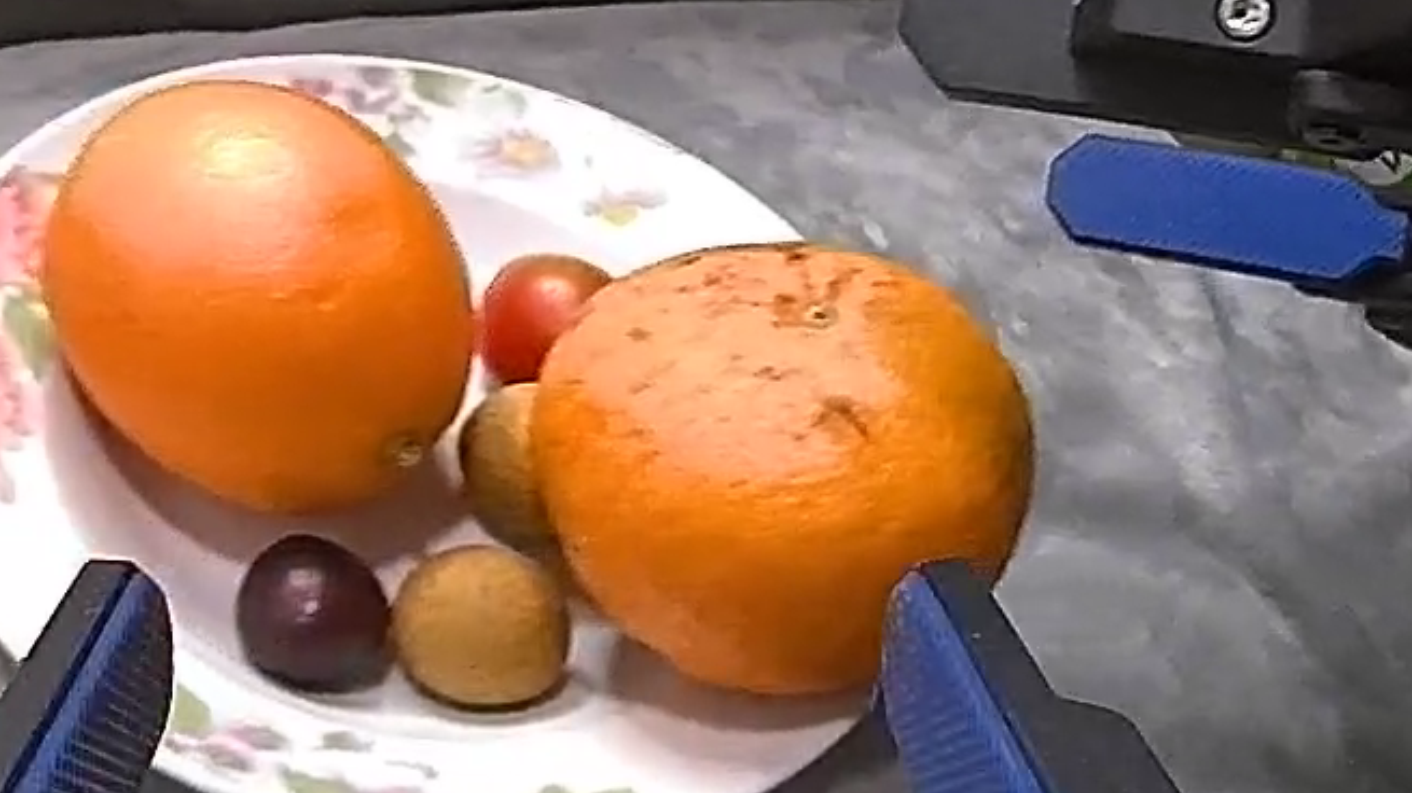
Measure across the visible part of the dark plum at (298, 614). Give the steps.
Real size: about 2.3 cm
Edge pixels: (236, 614), (386, 614)
Apparent size = 386 - 236 = 150 px
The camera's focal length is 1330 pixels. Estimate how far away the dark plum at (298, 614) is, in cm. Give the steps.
Depth = focal length * real size / apparent size = 1330 * 2.3 / 150 = 20.4 cm
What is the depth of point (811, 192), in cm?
34.4
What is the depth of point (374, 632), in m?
0.193
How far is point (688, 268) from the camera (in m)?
0.193
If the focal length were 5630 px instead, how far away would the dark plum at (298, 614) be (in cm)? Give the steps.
Depth = focal length * real size / apparent size = 5630 * 2.3 / 150 = 86.3 cm
